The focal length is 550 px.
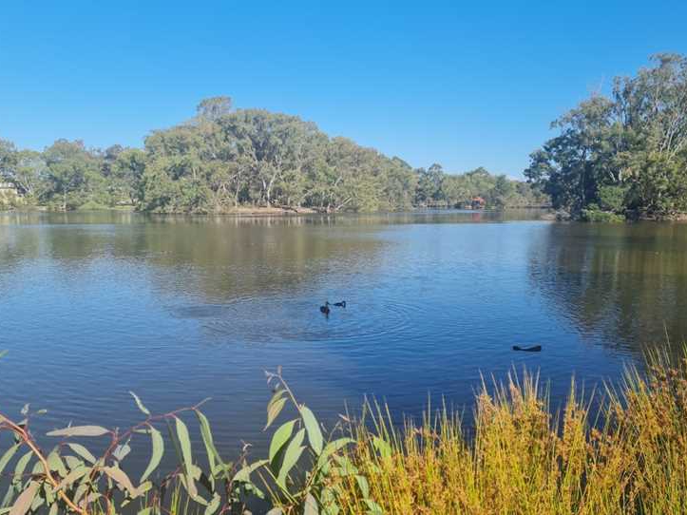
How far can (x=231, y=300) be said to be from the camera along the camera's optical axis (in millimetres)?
15324

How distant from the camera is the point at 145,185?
7260 cm

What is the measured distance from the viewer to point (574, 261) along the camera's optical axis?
23.6 meters

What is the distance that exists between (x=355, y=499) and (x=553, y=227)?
48.6m

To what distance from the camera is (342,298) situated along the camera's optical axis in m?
15.5

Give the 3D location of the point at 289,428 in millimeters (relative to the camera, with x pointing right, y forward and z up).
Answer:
(-246, 2513, -777)

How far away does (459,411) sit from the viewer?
7.43m

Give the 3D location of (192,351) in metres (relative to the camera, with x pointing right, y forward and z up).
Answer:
(-2.89, 10.61, -1.79)

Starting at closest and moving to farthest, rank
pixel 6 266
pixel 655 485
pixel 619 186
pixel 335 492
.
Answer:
pixel 335 492 → pixel 655 485 → pixel 6 266 → pixel 619 186

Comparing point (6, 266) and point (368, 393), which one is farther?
point (6, 266)

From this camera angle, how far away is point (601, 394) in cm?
755

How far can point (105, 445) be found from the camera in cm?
672

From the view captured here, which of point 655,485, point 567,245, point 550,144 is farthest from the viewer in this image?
point 550,144

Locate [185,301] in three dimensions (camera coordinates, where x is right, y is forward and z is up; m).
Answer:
(-4.32, 15.21, -1.21)

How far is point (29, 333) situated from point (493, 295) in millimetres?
11842

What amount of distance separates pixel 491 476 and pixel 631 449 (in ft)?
3.70

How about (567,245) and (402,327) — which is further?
(567,245)

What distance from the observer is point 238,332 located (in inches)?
471

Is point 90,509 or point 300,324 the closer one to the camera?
point 90,509

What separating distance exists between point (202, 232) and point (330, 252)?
16887 mm

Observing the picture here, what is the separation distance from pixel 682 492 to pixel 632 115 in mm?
61696

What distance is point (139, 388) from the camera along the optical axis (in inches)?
339

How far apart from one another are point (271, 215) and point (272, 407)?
7206 cm
